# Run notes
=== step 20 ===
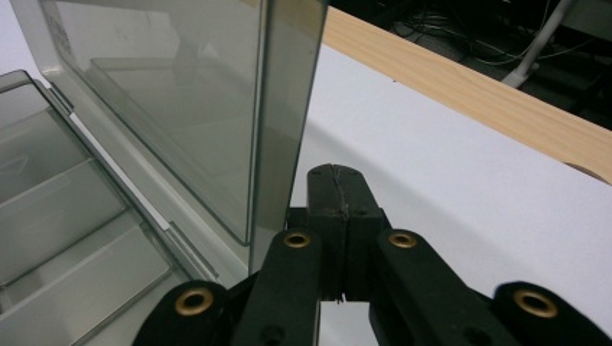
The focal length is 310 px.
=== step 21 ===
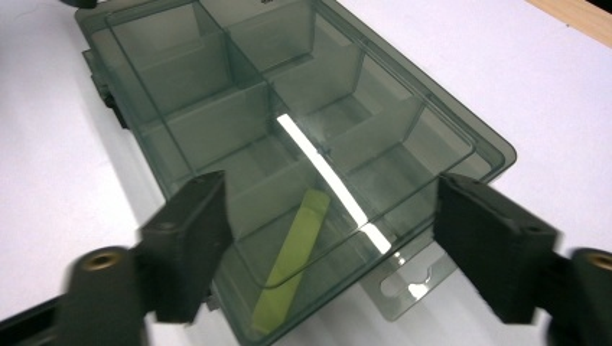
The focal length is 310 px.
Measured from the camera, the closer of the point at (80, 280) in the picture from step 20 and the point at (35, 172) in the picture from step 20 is the point at (80, 280) in the picture from step 20.
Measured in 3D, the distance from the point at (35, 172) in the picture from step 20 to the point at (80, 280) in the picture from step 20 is 10.1 centimetres.
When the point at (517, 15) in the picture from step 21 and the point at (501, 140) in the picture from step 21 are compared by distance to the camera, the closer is the point at (501, 140) in the picture from step 21.
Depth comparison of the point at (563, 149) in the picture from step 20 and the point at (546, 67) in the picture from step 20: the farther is the point at (546, 67) in the picture from step 20.
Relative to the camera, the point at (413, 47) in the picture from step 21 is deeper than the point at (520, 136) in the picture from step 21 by 4.3 centimetres.
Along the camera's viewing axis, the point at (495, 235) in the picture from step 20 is 16.8 centimetres out.
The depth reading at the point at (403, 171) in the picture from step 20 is 19.6 centimetres.
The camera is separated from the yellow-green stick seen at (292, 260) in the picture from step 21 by 14.0 centimetres.
